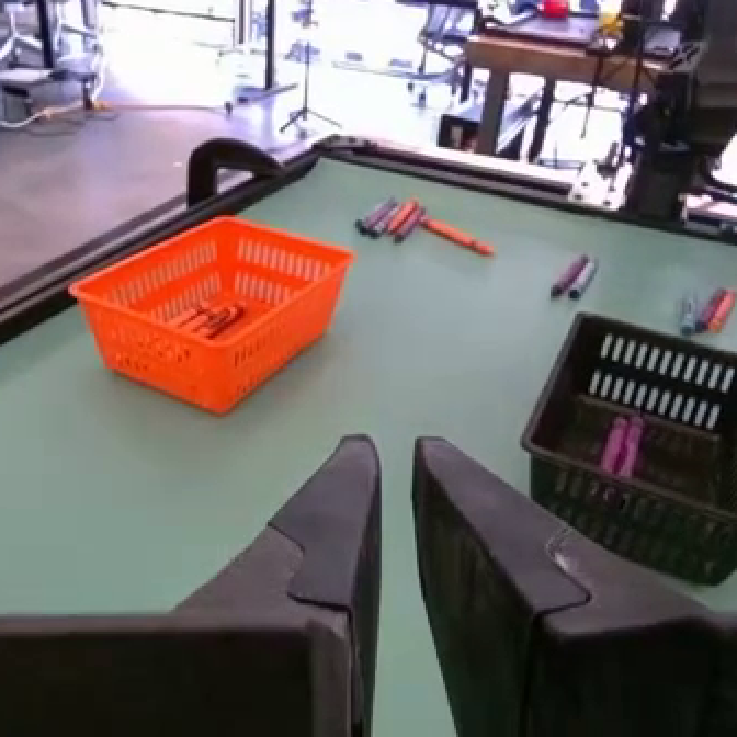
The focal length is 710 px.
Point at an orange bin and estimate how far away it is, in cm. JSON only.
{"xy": [231, 262], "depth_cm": 51.8}
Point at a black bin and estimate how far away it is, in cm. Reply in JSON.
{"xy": [685, 518], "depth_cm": 30.8}
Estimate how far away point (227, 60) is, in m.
3.822
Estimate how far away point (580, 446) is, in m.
0.416
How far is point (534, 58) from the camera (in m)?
1.778
